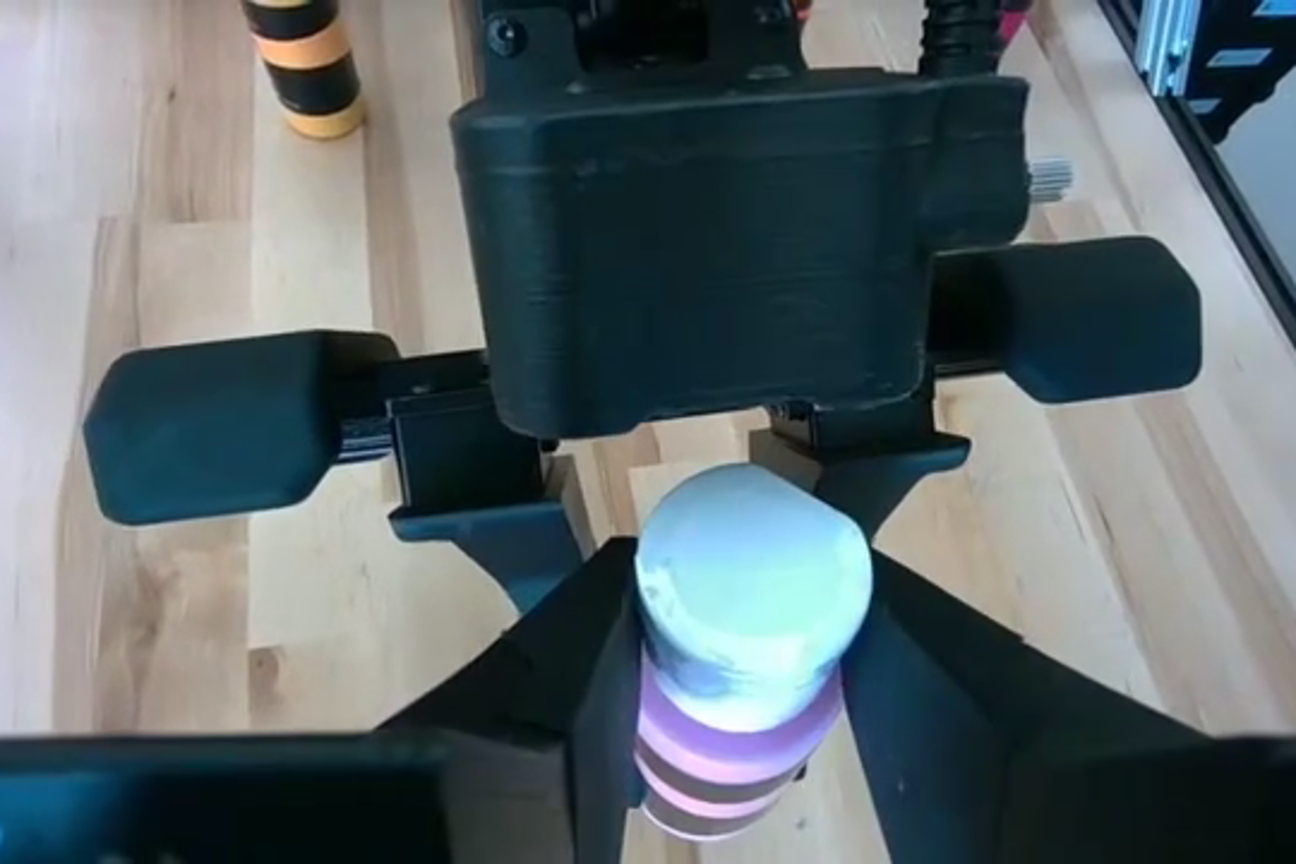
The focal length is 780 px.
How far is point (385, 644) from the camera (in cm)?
25.3
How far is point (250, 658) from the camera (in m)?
0.245
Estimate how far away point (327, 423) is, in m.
0.123
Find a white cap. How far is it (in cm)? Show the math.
Pixel: (752, 565)
Opposite edges: (676, 702), (803, 490)
Span in the image = √((803 - 676)² + (702 - 490)²) = 247 px
Real span ≈ 3.0 cm
Depth = focal length × real span / span in the image = 780 × 3.0 / 247 = 9.5 cm
